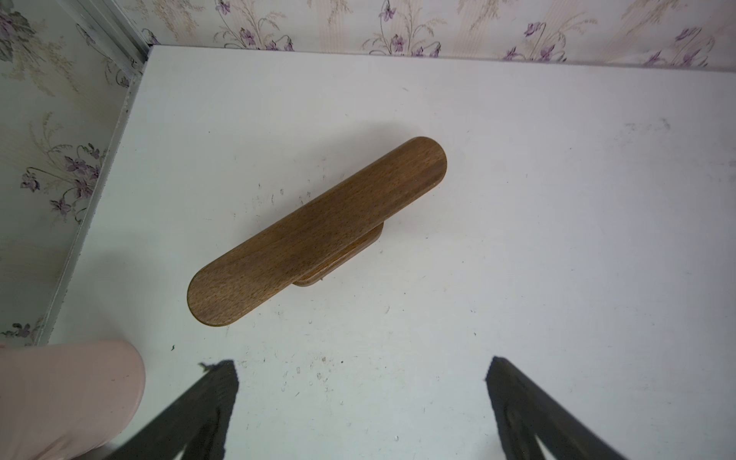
From the fingertips, the distance to the pink cup seen at (60, 397) comes to 26.3 centimetres.
Depth-wise, along the approach, the stand seen at (315, 230) lies in front of the fingers by 13.5 centimetres.
Aligning the TCP with the stand seen at (315, 230) requires a shift to the left.
